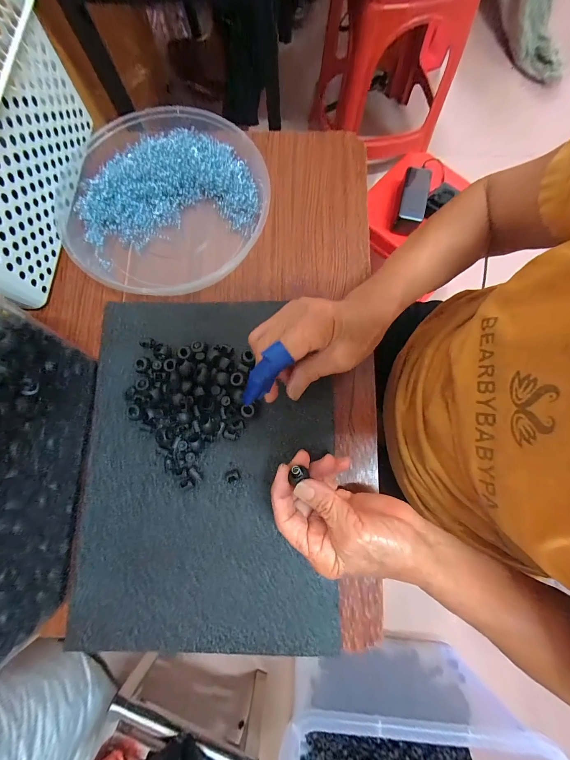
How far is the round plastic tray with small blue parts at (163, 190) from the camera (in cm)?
33.2
